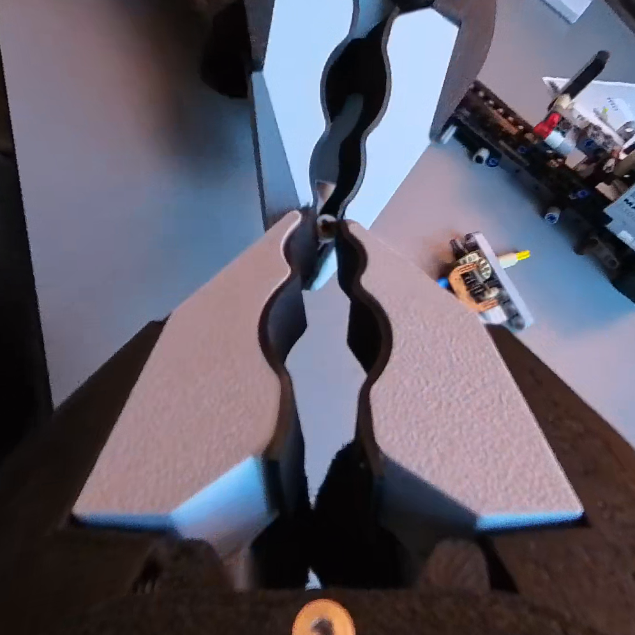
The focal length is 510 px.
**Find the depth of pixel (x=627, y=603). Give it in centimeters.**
5.7

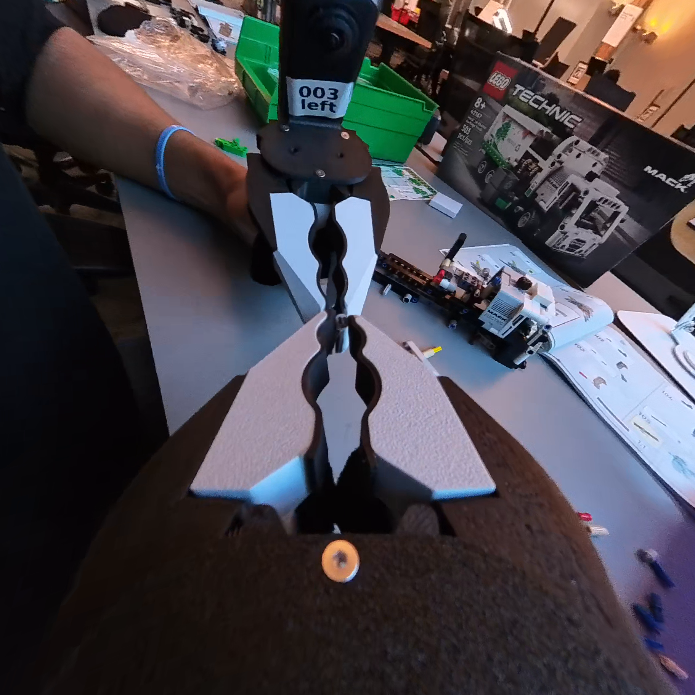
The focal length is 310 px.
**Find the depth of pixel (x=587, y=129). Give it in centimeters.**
43.9

